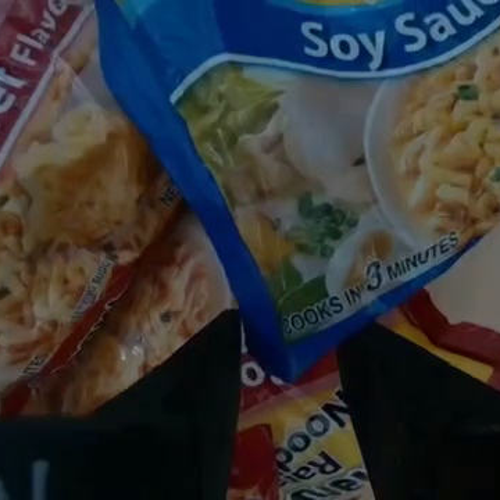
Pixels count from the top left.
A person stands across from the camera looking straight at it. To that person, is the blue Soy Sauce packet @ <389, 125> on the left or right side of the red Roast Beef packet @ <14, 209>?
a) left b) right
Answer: a)
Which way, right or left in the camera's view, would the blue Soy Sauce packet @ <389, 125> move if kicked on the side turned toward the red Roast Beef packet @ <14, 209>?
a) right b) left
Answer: a)
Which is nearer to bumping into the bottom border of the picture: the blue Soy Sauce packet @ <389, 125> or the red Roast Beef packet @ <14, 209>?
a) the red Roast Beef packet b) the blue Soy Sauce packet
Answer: a)
